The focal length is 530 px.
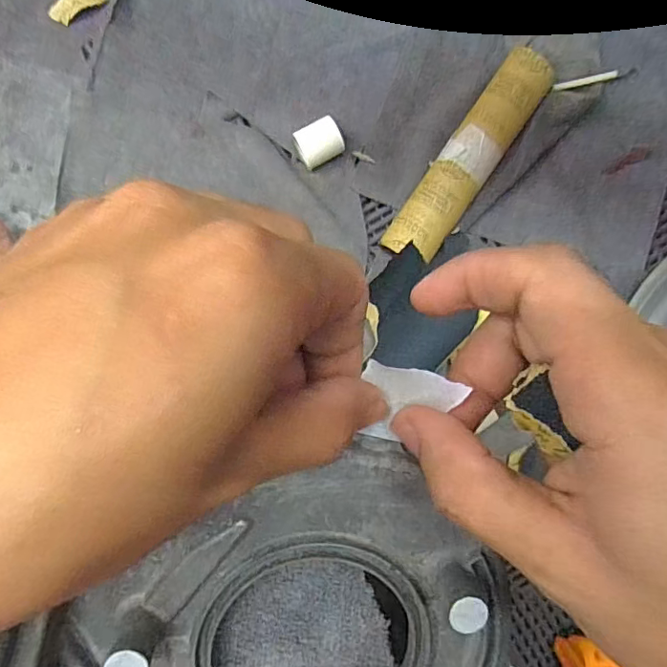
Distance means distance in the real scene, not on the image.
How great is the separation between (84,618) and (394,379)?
4.77 inches

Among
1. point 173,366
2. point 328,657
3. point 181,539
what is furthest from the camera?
point 328,657

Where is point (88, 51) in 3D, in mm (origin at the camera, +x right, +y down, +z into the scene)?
(-296, -340, 642)

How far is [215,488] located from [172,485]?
0.014 meters

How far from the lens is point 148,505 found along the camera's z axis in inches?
3.72

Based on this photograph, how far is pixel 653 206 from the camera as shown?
702mm

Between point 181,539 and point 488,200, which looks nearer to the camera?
point 181,539

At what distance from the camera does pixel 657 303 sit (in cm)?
66.4

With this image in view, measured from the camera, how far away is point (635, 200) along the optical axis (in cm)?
69.8

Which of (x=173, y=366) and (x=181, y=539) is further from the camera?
(x=181, y=539)

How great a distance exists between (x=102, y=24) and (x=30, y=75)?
0.349 feet

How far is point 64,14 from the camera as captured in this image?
636 mm

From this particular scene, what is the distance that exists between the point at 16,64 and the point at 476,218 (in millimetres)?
590

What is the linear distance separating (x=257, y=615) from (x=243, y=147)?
0.584 meters

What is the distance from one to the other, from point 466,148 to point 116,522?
0.618m

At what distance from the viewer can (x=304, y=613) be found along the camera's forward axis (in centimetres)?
19.4

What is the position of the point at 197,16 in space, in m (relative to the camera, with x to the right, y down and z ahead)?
(-0.165, -0.384, 0.646)

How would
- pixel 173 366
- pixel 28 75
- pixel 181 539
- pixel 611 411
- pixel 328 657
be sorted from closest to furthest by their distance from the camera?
pixel 173 366 < pixel 611 411 < pixel 181 539 < pixel 328 657 < pixel 28 75

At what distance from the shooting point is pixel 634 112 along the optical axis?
697 millimetres

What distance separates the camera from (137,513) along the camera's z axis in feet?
0.307

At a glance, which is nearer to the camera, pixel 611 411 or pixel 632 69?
pixel 611 411

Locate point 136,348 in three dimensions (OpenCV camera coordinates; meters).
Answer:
(-0.034, 0.003, 0.091)

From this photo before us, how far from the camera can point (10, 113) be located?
2.088 ft
